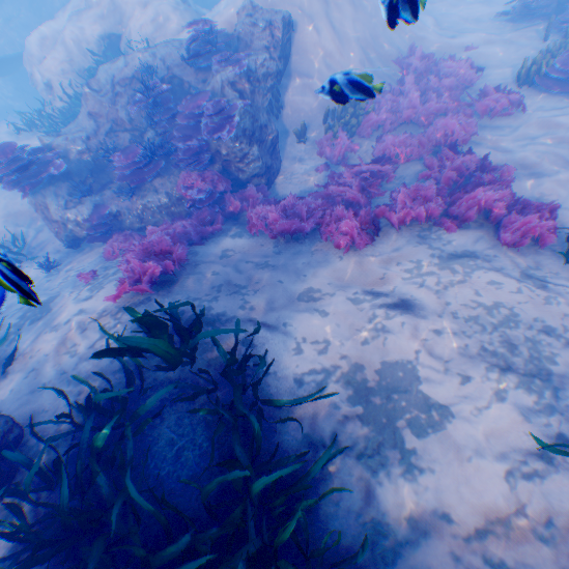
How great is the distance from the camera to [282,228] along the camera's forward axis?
6.83 m

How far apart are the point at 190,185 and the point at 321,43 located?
669cm

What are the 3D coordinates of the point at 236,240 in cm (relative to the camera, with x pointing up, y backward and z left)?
(95, -727, 106)

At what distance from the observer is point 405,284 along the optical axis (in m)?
5.49

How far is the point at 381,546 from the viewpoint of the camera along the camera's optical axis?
3439 millimetres

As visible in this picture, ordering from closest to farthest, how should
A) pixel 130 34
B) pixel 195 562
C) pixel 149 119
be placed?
pixel 195 562, pixel 149 119, pixel 130 34

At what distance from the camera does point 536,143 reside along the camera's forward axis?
812 centimetres

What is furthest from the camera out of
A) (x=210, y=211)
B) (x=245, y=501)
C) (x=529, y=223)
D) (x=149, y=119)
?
(x=149, y=119)

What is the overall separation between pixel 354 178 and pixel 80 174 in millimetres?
7819

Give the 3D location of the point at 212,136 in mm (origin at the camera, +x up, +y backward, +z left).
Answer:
(3486, -7825, 1696)

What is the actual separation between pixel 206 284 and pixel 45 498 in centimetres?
363

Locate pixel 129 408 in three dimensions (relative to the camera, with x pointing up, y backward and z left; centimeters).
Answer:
(-172, -449, 215)

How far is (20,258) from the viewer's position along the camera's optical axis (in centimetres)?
1014

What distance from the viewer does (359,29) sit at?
10888 millimetres

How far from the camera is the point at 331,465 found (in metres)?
3.90

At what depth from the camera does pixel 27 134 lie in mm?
13126

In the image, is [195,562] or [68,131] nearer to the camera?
[195,562]

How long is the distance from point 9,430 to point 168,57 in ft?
34.7

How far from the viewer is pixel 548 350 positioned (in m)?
4.48

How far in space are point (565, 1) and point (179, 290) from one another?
52.6 ft

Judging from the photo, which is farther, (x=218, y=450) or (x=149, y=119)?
(x=149, y=119)

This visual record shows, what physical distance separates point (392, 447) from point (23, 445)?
4.98 metres
